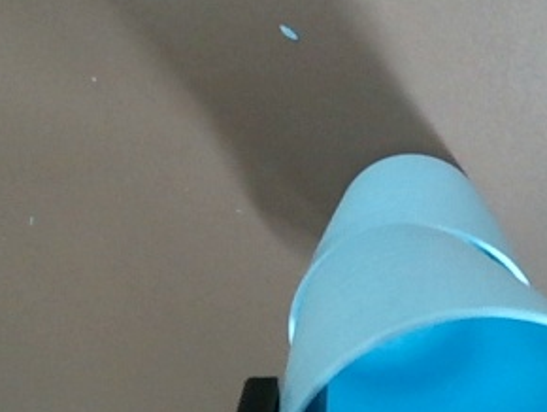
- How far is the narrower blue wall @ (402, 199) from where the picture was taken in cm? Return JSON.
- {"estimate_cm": 22}
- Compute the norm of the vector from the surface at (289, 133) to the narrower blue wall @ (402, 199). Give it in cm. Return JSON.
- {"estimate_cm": 8}
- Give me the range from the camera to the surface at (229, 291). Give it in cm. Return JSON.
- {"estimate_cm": 32}
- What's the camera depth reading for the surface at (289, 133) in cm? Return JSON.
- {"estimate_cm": 28}
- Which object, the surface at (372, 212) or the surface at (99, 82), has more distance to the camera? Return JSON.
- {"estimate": "surface at (99, 82)"}
